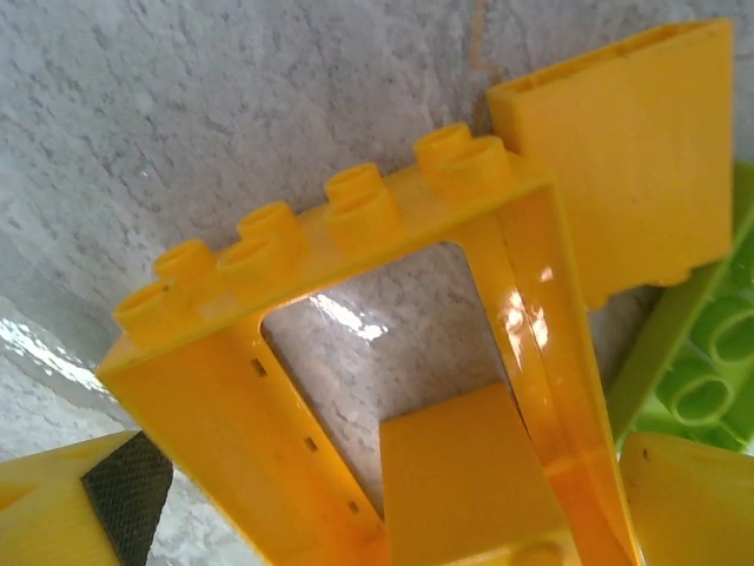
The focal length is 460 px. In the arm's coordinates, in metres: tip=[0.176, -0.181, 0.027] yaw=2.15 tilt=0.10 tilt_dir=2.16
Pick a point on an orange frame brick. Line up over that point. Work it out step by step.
Orange frame brick: pixel (354, 330)
Spot straight below the gripper: (381, 403)
Offset right in the picture ≈ -0.006 m
Offset up in the picture ≈ 0.020 m
Picture right, in the arm's axes = (cos(yaw), sin(yaw)) = (cos(2.15), sin(2.15)) = (-0.547, 0.837)
Picture up, in the arm's axes = (-sin(yaw), cos(yaw)) = (-0.837, -0.547)
Move = offset right × picture right + offset up × picture up = -0.006 × (-0.547, 0.837) + 0.020 × (-0.837, -0.547) = (-0.013, -0.016) m
Goal = tip + move = (0.176, -0.181) + (-0.013, -0.016) = (0.163, -0.197) m
Distance to move = √((-0.013)² + (-0.016)²) = 0.021 m
Lined up to begin with (within 0.02 m)? 0.021 ≥ 0.02, so no
